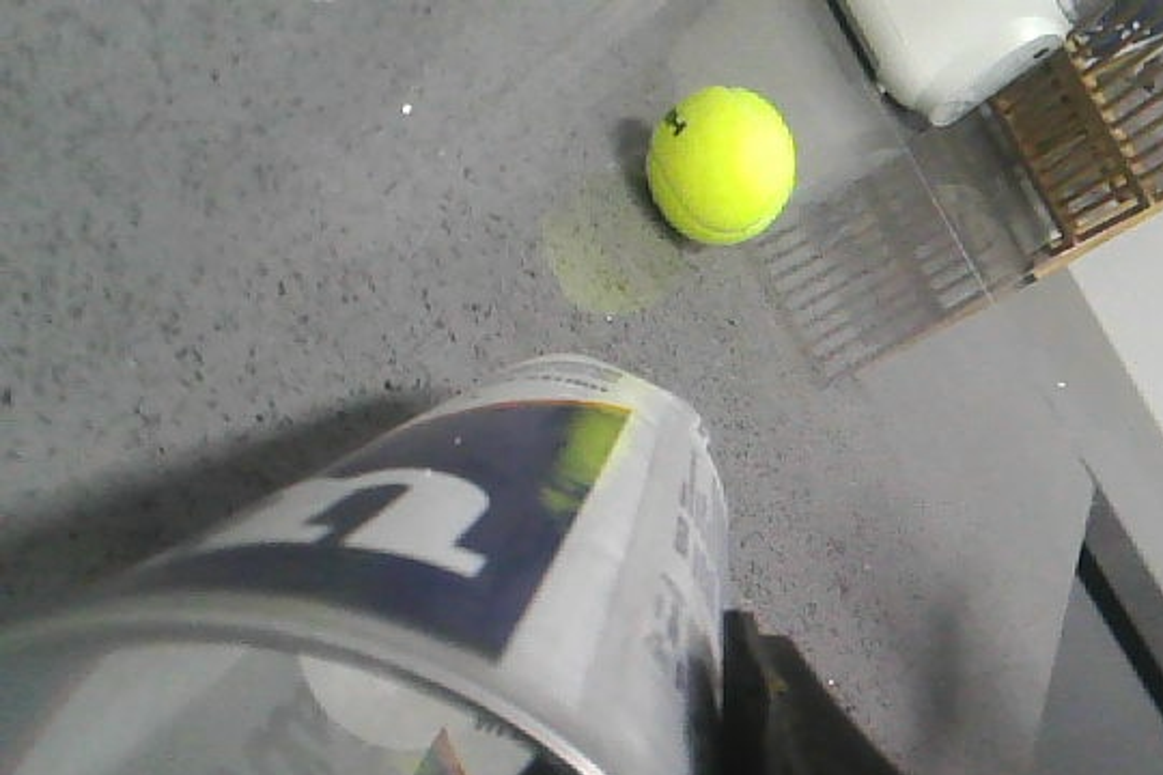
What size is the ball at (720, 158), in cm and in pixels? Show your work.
True size: about 6.6 cm
Edges: (720, 87), (720, 244)
Size in the image = 244 - 87 = 157 px
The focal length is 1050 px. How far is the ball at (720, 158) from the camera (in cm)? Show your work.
Depth = focal length * true size / size in the image = 1050 * 6.6 / 157 = 44.1 cm
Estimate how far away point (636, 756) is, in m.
0.090
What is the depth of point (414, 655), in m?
0.085
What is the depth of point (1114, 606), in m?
1.004
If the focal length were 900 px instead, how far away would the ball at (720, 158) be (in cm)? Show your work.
Depth = focal length * true size / size in the image = 900 * 6.6 / 157 = 37.8 cm
